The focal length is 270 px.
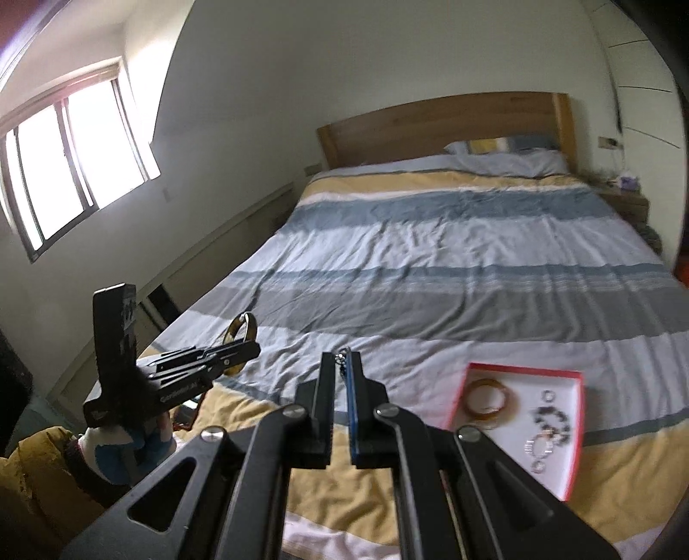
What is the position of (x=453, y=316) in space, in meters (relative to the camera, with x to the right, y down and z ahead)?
(0.235, 0.055, 0.515)

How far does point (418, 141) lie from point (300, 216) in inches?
37.32

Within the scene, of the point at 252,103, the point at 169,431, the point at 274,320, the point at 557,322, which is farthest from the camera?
the point at 252,103

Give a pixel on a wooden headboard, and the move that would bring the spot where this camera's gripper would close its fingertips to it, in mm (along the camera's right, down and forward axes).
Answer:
[444,125], offset (663, -1094, 1238)

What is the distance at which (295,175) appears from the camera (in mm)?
2145

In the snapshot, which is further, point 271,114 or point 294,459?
point 271,114

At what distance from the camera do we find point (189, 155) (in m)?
1.333

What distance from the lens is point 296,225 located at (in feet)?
4.349

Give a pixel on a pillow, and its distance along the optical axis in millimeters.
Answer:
(508, 162), 1122 millimeters

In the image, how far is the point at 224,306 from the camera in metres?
0.845

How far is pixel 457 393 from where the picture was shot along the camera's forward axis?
345mm

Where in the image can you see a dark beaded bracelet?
[553,424]

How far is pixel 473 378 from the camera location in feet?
1.241

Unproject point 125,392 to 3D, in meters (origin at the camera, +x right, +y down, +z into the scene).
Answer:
(-0.156, 0.074, 0.133)

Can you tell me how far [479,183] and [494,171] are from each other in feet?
0.603

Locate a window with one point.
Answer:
(73, 160)

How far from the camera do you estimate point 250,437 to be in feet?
0.227

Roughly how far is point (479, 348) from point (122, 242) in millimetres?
1602

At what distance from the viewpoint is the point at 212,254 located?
5.230 ft

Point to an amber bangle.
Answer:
(489, 401)

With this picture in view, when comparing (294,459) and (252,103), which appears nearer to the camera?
(294,459)

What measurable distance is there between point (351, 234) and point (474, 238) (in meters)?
0.478
